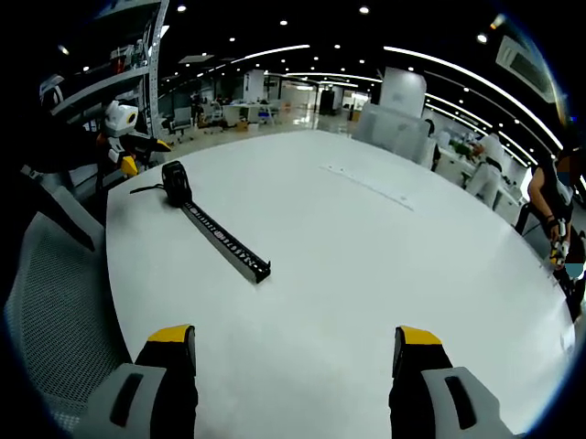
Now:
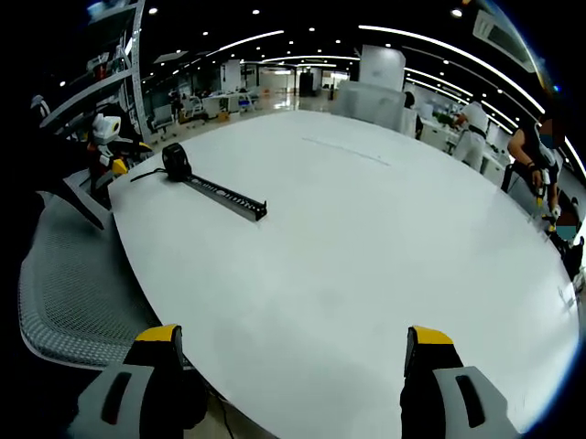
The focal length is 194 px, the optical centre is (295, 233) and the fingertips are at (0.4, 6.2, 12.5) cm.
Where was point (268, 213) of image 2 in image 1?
[271, 274]
